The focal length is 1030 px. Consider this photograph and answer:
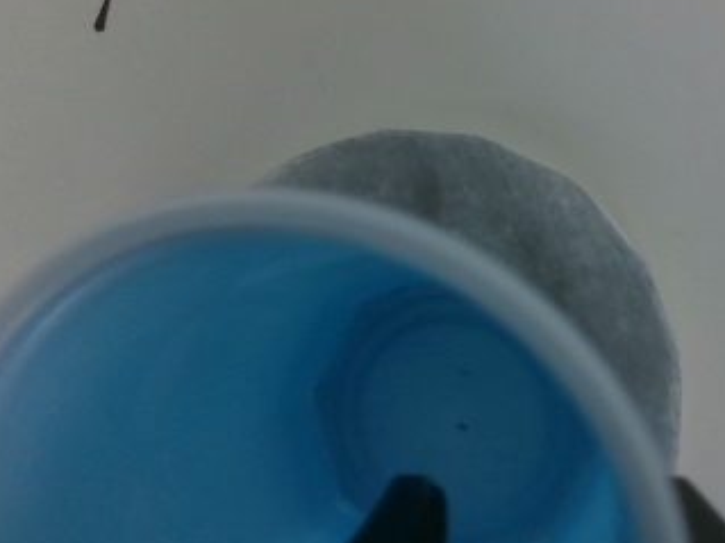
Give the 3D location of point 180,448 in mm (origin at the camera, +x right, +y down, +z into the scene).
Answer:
(-29, 29, 170)

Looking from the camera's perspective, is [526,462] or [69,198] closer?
[526,462]

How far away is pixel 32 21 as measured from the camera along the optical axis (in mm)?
197

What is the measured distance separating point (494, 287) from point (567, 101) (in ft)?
0.117

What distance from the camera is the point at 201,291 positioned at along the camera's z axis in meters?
0.172

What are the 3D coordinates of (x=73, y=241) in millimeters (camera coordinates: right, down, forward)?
(-50, -5, 187)

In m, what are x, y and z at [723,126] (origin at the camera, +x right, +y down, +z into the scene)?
(0.060, -0.024, 0.165)

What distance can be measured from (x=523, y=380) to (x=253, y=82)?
0.071 meters

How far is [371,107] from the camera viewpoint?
7.09 inches

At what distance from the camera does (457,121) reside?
176mm

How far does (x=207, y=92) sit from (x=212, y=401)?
0.056m

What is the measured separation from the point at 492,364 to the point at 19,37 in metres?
0.106

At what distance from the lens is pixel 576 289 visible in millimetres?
160

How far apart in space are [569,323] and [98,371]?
0.249 ft

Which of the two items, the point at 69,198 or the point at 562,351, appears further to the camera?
the point at 69,198

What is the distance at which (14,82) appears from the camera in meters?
0.198

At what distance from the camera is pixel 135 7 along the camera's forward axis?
0.628 feet

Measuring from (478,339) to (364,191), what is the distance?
0.100 ft

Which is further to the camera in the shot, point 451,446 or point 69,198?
point 69,198

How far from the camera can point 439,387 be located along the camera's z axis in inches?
6.67

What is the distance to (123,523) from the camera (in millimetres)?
169
